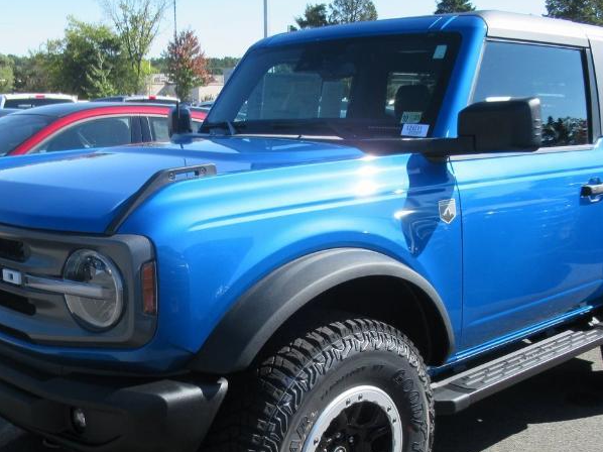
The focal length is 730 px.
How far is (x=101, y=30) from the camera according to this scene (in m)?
54.0

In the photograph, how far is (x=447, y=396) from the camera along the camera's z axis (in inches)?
115

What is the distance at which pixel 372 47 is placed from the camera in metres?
3.49

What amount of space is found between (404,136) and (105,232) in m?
1.46

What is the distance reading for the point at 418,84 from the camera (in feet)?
10.7

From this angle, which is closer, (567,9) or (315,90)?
(315,90)

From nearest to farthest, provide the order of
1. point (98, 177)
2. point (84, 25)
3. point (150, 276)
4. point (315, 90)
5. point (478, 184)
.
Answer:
point (150, 276)
point (98, 177)
point (478, 184)
point (315, 90)
point (84, 25)

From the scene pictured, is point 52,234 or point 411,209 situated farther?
point 411,209

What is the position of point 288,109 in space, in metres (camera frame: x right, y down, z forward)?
(-0.06, -0.59, 3.71)

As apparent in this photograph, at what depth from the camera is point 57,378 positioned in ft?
7.40

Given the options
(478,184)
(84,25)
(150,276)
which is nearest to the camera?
(150,276)

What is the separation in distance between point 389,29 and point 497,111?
97cm

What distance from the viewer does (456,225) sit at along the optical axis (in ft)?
9.72

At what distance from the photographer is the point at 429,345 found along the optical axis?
9.91ft

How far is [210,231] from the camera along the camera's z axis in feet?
7.33

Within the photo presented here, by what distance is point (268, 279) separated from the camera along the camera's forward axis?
2.34 meters

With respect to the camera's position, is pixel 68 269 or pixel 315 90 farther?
pixel 315 90

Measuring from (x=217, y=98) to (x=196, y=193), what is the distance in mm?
2075

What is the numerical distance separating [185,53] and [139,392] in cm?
6024

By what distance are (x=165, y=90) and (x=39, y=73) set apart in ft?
96.2

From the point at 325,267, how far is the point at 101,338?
2.44 ft

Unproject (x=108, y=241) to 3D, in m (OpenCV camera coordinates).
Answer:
(-0.56, 0.05, 2.14)

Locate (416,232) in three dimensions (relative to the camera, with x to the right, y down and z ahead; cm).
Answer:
(45, 3, 281)
